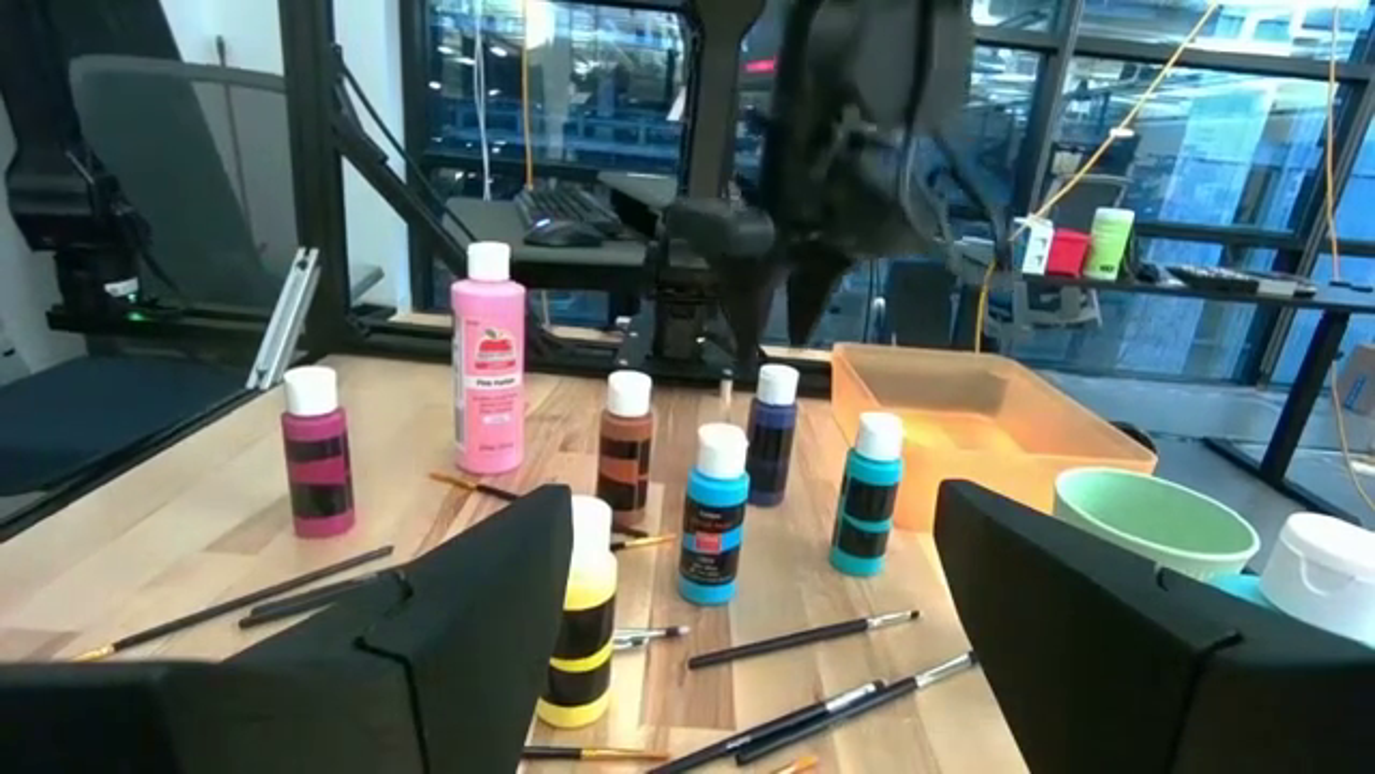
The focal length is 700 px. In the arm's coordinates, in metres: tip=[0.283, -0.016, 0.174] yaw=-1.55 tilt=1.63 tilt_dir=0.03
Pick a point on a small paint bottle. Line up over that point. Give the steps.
Small paint bottle: at (718, 482)
Spot straight below the gripper: below the image
Offset right in the image ≈ 0.009 m
Offset up in the image ≈ 0.233 m
Image right, in the arm's axes = (cos(yaw), sin(yaw)) = (cos(-1.55), sin(-1.55)) = (0.021, -1.000)
Image up, in the arm's axes = (-sin(yaw), cos(yaw)) = (1.000, 0.021)
Move = offset right * image right + offset up * image up = 0.009 * (0.021, -1.000) + 0.233 * (1.000, 0.021) = (0.233, -0.004) m
New position = tip + move = (0.283, -0.016) + (0.233, -0.004) = (0.516, -0.020) m
Length of the move = sqrt(0.233^2 + (-0.004)^2) = 0.233 m
Lined up already (within 0.02 m)? 0.233 >= 0.02, so no
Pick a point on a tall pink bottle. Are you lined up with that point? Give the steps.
Tall pink bottle: at (484, 297)
Spot straight below the gripper: below the image
Offset right in the image ≈ -0.152 m
Offset up in the image ≈ 0.363 m
Image right, in the arm's axes = (cos(yaw), sin(yaw)) = (cos(-1.55), sin(-1.55)) = (0.021, -1.000)
Image up, in the arm's axes = (-sin(yaw), cos(yaw)) = (1.000, 0.021)
Move = offset right * image right + offset up * image up = -0.152 * (0.021, -1.000) + 0.363 * (1.000, 0.021) = (0.360, 0.160) m
New position = tip + move = (0.283, -0.016) + (0.360, 0.160) = (0.643, 0.144) m
Length of the move = sqrt(0.360^2 + 0.160^2) = 0.394 m
Lined up (within 0.02 m)? 0.394 >= 0.02, so no
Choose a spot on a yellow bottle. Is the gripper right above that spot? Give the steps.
Yellow bottle: at (574, 697)
Spot straight below the gripper: below the image
Offset right in the image ≈ -0.049 m
Offset up in the image ≈ 0.145 m
Image right, in the arm's axes = (cos(yaw), sin(yaw)) = (cos(-1.55), sin(-1.55)) = (0.021, -1.000)
Image up, in the arm's axes = (-sin(yaw), cos(yaw)) = (1.000, 0.021)
Move = offset right * image right + offset up * image up = -0.049 * (0.021, -1.000) + 0.145 * (1.000, 0.021) = (0.144, 0.052) m
New position = tip + move = (0.283, -0.016) + (0.144, 0.052) = (0.427, 0.036) m
Length of the move = sqrt(0.144^2 + 0.052^2) = 0.153 m
Lined up (within 0.02 m)? 0.153 >= 0.02, so no
